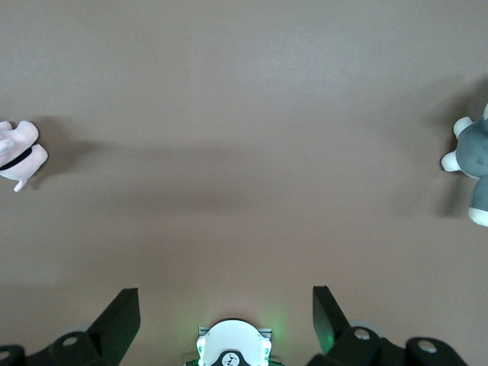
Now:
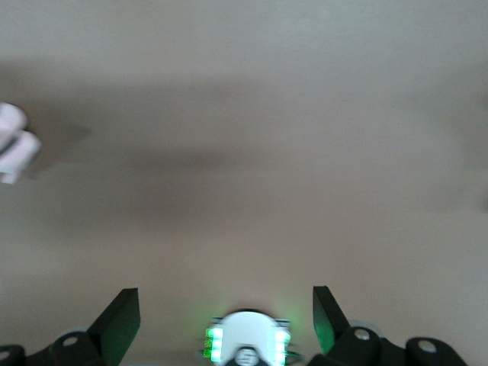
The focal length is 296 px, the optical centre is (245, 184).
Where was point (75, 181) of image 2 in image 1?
[75, 191]
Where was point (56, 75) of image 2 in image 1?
[69, 97]
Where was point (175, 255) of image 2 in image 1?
[164, 262]
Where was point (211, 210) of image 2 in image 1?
[199, 217]
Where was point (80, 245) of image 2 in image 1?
[74, 254]
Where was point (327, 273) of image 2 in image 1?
[306, 278]
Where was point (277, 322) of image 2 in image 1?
[260, 333]
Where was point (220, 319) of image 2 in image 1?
[207, 331]
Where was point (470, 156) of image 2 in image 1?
[420, 166]
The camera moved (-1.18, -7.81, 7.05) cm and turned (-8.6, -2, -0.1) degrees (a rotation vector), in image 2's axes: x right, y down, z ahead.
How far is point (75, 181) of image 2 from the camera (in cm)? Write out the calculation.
Same point in image 1: (75, 191)
Lens distortion: small
Without the rotation = (75, 191) rotated by (8.6, 2, 0.1) degrees = (87, 146)
Shift in y = 146 − 181 = -35 px
Pixels from centre = 146 − 184 = -38 px
Depth = (focal length × move down − pixels from centre × move ahead) ÷ shift = (296 × (-7.81) − (-38) × 7.05) ÷ (-35) = (-2311.76 − (-267.9)) ÷ (-35) = -2043.86 ÷ (-35) = 58.4 cm
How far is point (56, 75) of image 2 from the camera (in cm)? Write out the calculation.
Same point in image 1: (69, 97)
Lens distortion: small
Without the rotation = (69, 97) rotated by (8.6, 2, 0.1) degrees = (73, 48)
Shift in y = 48 − 75 = -27 px
Pixels from centre = 48 − 184 = -136 px
Depth = (focal length × move down − pixels from centre × move ahead) ÷ shift = (296 × (-7.81) − (-136) × 7.05) ÷ (-27) = (-2311.76 − (-958.8)) ÷ (-27) = -1352.96 ÷ (-27) = 50.1 cm
